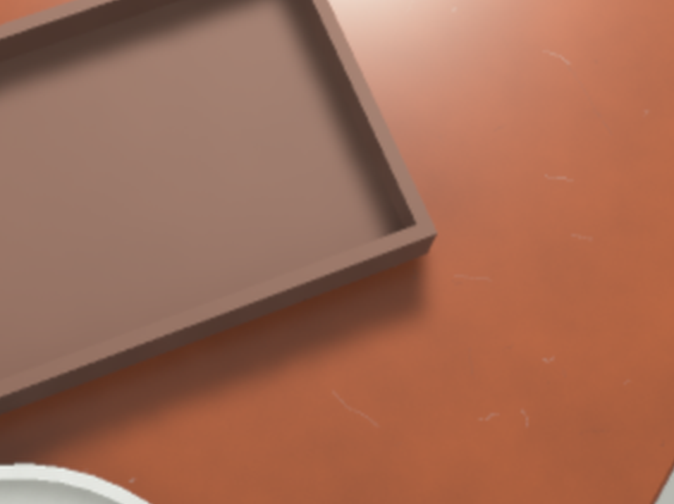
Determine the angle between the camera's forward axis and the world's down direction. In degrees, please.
18

